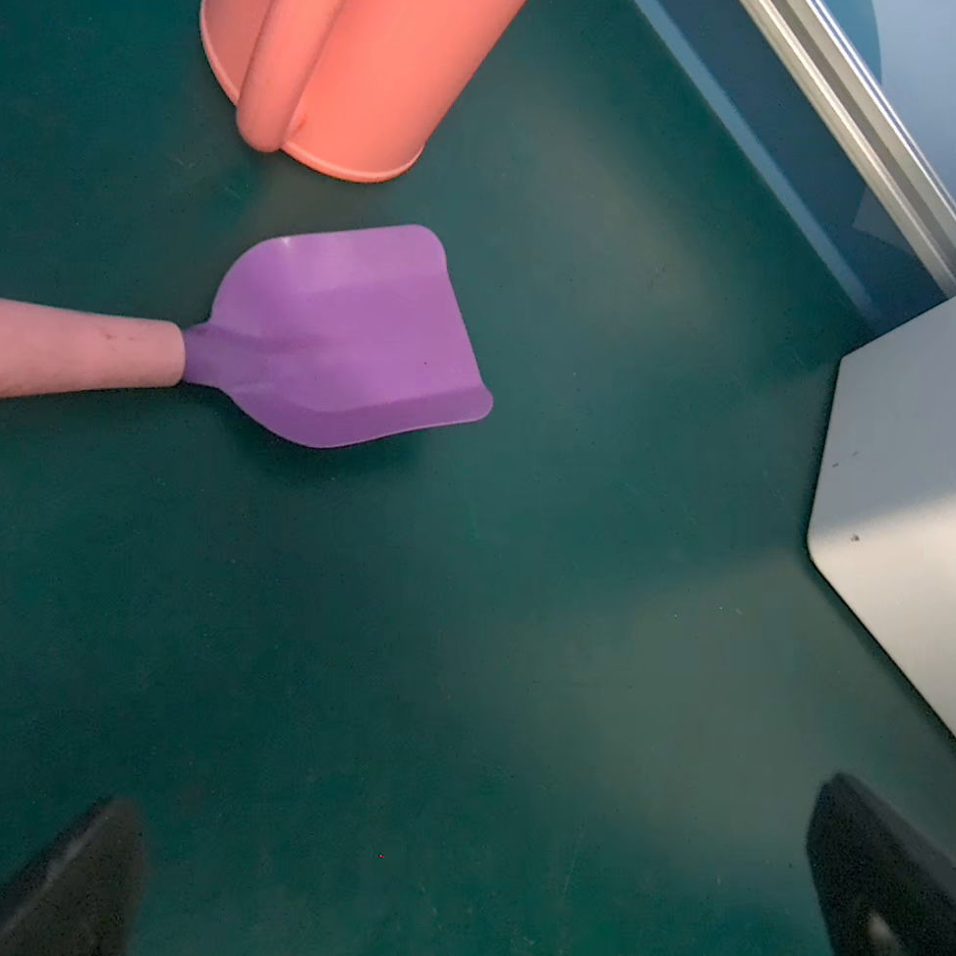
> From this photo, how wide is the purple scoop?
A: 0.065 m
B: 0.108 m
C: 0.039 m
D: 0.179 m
A: 0.065 m
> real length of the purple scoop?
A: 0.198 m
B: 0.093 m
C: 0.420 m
B: 0.093 m
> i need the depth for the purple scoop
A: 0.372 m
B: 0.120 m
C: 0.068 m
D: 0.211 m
D: 0.211 m
